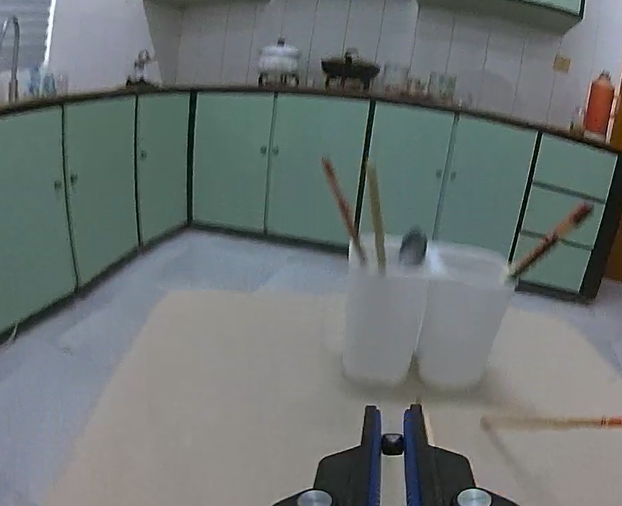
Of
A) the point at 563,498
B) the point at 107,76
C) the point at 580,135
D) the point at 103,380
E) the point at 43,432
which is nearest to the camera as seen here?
the point at 563,498

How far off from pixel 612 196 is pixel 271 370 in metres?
1.80

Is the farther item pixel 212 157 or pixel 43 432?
pixel 212 157

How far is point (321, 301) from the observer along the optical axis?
54.2 centimetres

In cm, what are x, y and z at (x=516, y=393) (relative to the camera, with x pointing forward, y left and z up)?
(37.5, -20.6, -14.1)

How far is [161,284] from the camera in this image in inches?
66.58

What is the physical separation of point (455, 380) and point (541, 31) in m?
2.26

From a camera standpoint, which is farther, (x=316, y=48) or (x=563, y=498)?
(x=316, y=48)

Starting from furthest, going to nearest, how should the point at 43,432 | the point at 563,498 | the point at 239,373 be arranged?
the point at 43,432 > the point at 239,373 > the point at 563,498

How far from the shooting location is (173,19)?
7.911ft

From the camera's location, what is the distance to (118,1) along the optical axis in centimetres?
191.6

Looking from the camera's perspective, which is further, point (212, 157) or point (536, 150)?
point (212, 157)

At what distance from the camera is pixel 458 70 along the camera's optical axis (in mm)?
2076

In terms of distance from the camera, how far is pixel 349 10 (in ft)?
7.11

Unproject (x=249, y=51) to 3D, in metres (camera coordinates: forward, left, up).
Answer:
(2.432, 0.423, 1.257)

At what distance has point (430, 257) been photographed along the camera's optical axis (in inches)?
14.89

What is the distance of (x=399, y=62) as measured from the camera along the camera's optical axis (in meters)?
2.17

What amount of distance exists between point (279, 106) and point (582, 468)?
1.92 m

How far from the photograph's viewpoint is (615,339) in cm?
145.2

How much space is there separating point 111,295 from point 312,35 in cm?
176.5

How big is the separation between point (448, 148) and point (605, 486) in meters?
1.66

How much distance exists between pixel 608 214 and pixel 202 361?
1848 mm

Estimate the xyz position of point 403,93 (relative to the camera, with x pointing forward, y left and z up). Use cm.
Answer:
(186.2, -40.5, 75.6)
